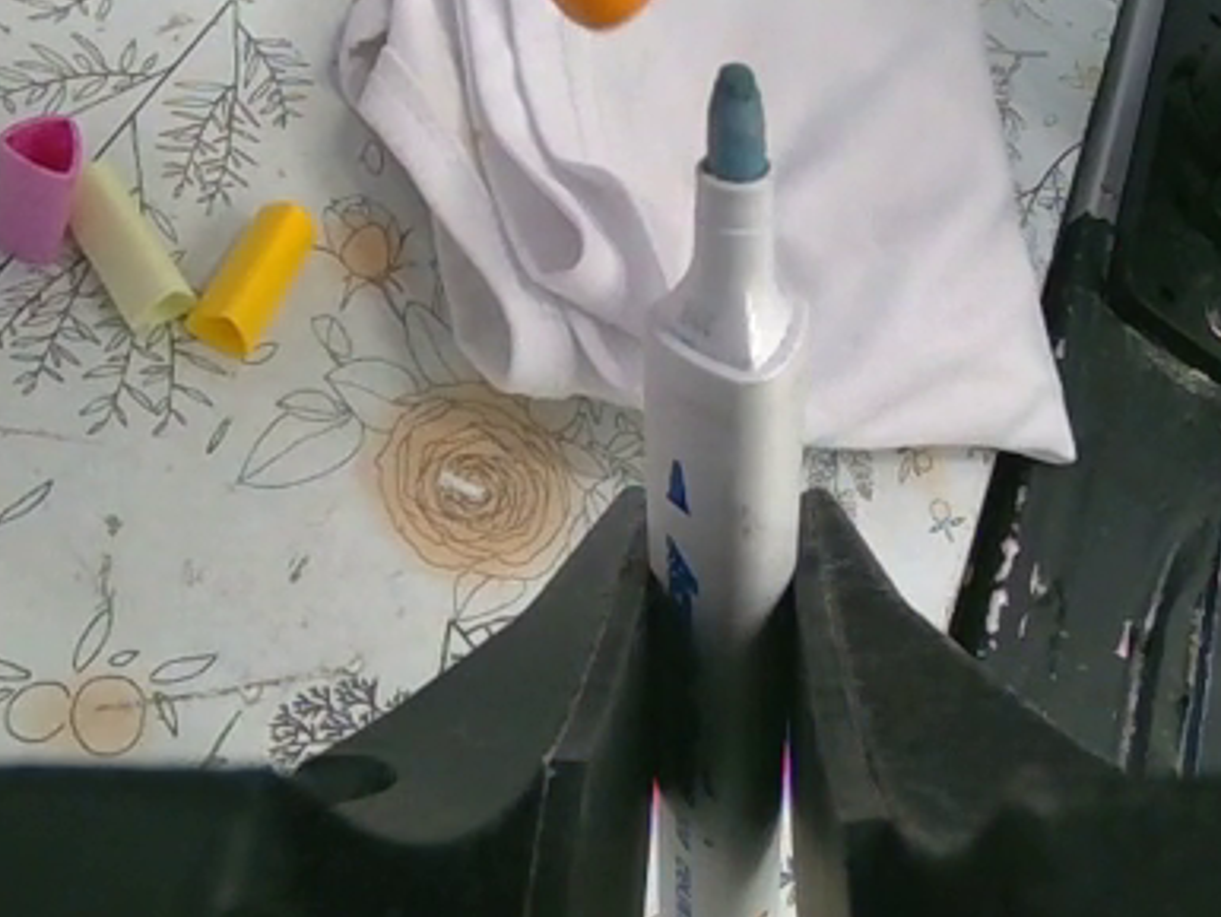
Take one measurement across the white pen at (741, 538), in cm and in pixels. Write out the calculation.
Actual size ≈ 1.2 cm
Opposite edges: (647, 537), (796, 540)
Size in the image = √((796 - 647)² + (540 - 537)²) = 149 px
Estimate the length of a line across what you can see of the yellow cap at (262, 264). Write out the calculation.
Actual size ≈ 3.2 cm
Opposite edges: (212, 348), (298, 207)
Size in the image = √((298 - 212)² + (348 - 207)²) = 165 px
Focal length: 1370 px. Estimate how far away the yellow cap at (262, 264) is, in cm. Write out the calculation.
Distance from the camera = focal length · actual size / size in the image = 1370 · 3.2 / 165 = 26.6 cm
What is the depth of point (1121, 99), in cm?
43.7
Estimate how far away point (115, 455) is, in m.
0.235
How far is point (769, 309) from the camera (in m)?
0.097
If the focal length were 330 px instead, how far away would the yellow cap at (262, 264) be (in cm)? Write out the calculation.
Distance from the camera = focal length · actual size / size in the image = 330 · 3.2 / 165 = 6.4 cm
